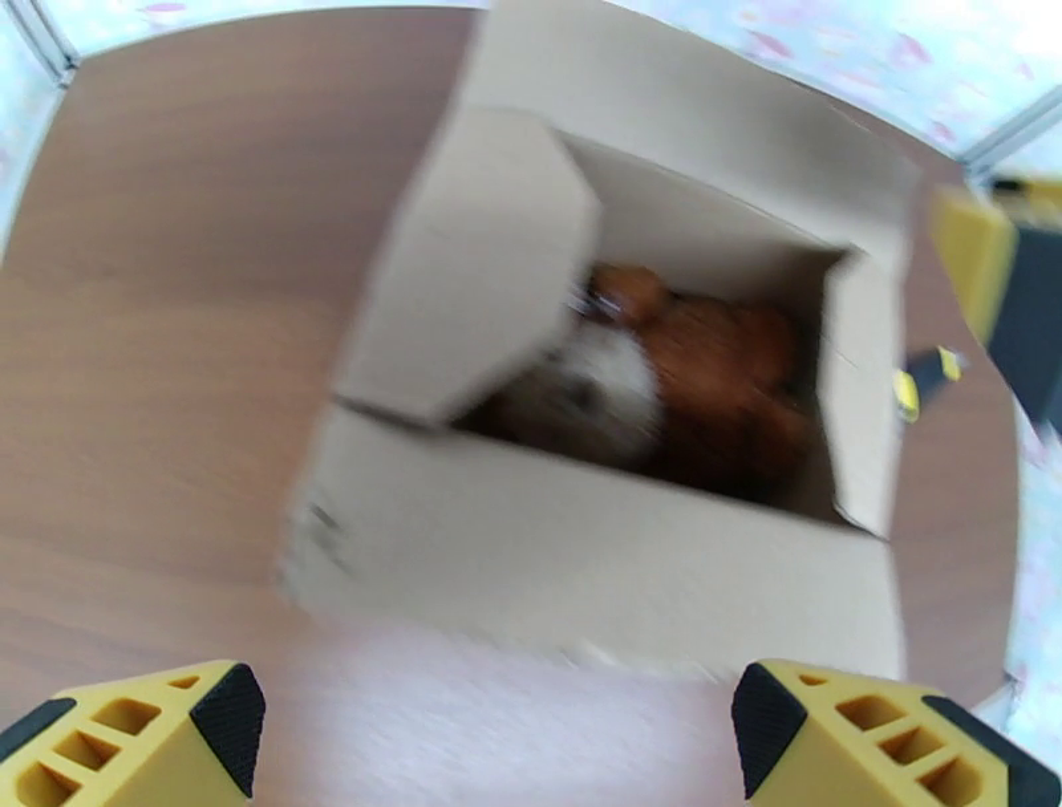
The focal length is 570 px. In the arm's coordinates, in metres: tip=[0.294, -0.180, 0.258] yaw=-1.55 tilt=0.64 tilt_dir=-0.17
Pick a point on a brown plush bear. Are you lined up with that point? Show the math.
Brown plush bear: pixel (665, 388)
Where the gripper would land if lowered vertically: (481, 626)
Gap right in the image ≈ 0.105 m
Gap up in the image ≈ 0.090 m
Image right, in the arm's axes = (cos(yaw), sin(yaw)) = (cos(-1.55), sin(-1.55)) = (0.021, -1.000)
Image up, in the arm's axes = (-sin(yaw), cos(yaw)) = (1.000, 0.021)
Move = gap right × image right + gap up × image up = 0.105 × (0.021, -1.000) + 0.090 × (1.000, 0.021) = (0.092, -0.103) m
New position = tip + move = (0.294, -0.180) + (0.092, -0.103) = (0.386, -0.283) m
Length of the move = √(0.092² + (-0.103)²) = 0.138 m
Lined up (within 0.02 m)? 0.138 ≥ 0.02, so no
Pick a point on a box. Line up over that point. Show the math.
Box: pixel (603, 133)
Where the gripper would land if lowered vertically: (481, 626)
Gap right in the image ≈ 0.052 m
Gap up in the image ≈ 0.181 m
Image right, in the arm's axes = (cos(yaw), sin(yaw)) = (cos(-1.55), sin(-1.55)) = (0.021, -1.000)
Image up, in the arm's axes = (-sin(yaw), cos(yaw)) = (1.000, 0.021)
Move = gap right × image right + gap up × image up = 0.052 × (0.021, -1.000) + 0.181 × (1.000, 0.021) = (0.182, -0.048) m
New position = tip + move = (0.294, -0.180) + (0.182, -0.048) = (0.476, -0.228) m
Length of the move = √(0.182² + (-0.048)²) = 0.188 m
Already lined up (within 0.02 m)? 0.188 ≥ 0.02, so no
